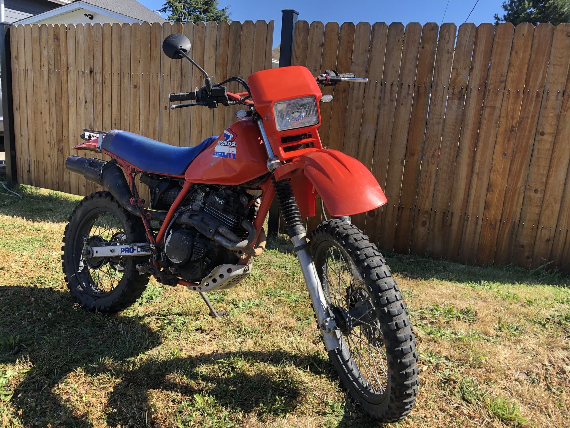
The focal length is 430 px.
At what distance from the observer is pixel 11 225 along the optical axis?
4.82 meters

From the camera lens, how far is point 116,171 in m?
3.04

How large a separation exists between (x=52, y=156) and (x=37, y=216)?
1.47m

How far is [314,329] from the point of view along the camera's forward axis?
2982mm

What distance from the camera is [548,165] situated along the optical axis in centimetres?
413

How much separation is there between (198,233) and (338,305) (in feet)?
3.06

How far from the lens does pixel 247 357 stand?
265cm

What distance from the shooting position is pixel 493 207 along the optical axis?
432 centimetres

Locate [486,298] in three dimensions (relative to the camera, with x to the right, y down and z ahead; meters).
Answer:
(1.66, 0.70, 3.53)

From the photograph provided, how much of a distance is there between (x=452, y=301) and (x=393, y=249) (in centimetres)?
123

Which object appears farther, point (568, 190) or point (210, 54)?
point (210, 54)

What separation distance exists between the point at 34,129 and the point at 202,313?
196 inches

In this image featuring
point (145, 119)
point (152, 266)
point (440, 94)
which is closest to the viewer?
point (152, 266)

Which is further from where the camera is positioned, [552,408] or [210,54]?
[210,54]

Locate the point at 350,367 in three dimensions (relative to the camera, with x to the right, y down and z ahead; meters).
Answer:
(0.36, 0.86, 2.39)

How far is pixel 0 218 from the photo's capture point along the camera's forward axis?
5.07m

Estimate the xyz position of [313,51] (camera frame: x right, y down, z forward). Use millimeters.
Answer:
(295, -1705, 4504)

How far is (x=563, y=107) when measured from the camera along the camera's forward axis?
4035mm

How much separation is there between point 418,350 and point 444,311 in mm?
656

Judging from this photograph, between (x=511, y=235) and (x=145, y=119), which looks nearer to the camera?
(x=511, y=235)

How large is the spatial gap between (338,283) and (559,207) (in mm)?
3001

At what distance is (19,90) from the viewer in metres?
6.43

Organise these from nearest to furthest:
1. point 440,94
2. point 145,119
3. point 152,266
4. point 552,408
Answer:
point 552,408, point 152,266, point 440,94, point 145,119
